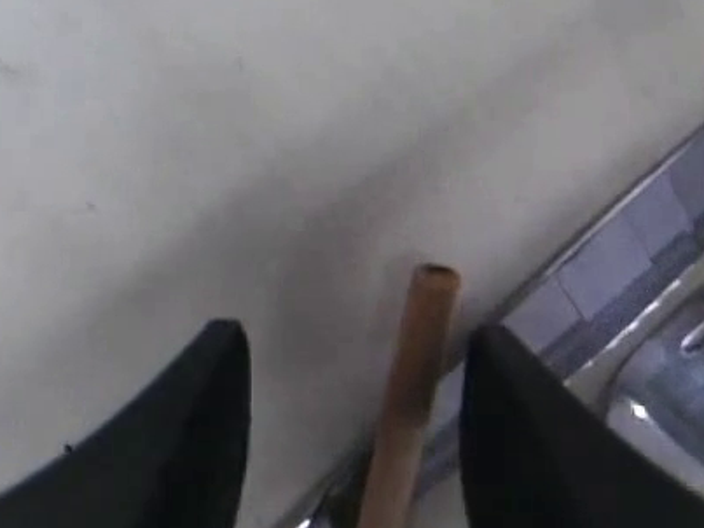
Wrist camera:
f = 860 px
1. Range to pixel x=575, y=2? Reply in plain English.
Judging by eye, pixel x=575, y=2 is 12.7 cm from the camera.
2. Could you estimate how far pixel x=67, y=168 is from the camera? Reply in plain English.
The camera is separated from pixel x=67, y=168 by 12.9 cm.
3. what is distance of pixel x=483, y=77 to the camera
Reply in plain English.
The distance from the camera to pixel x=483, y=77 is 13.0 cm.
4. What's the depth to pixel x=105, y=98? Reply in plain English.
Measured from the camera, pixel x=105, y=98 is 12.6 cm away.
5. 7 cm: is pixel x=91, y=170 farther than that from the camera? Return a boolean.
True
6. So how far away from us is pixel x=9, y=479 in this picture? Reply in plain English.
The camera sees pixel x=9, y=479 at a depth of 14.4 cm.
